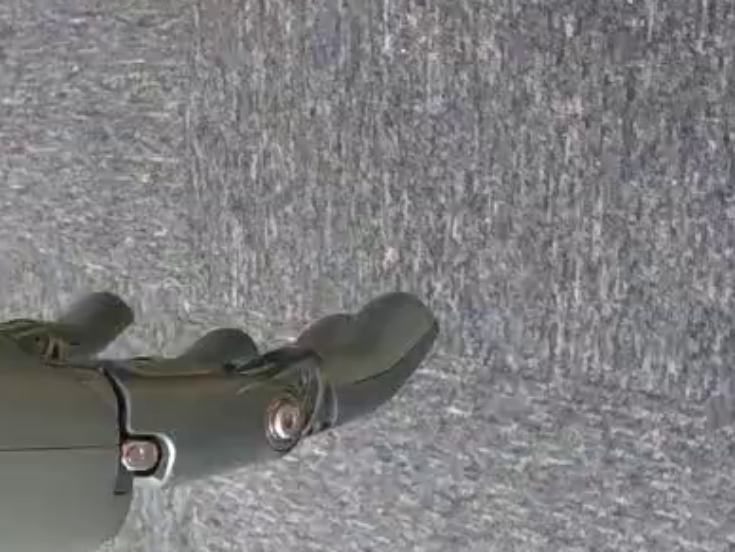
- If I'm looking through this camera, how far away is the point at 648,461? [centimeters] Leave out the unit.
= 64.9
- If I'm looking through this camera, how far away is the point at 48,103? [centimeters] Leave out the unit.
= 88.9
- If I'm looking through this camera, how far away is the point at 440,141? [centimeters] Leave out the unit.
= 66.6
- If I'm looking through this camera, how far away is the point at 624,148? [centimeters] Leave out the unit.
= 60.3
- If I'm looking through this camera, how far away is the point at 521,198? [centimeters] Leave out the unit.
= 64.6
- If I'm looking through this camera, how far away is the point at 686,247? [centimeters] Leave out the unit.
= 60.0
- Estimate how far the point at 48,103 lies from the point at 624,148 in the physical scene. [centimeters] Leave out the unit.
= 61.8
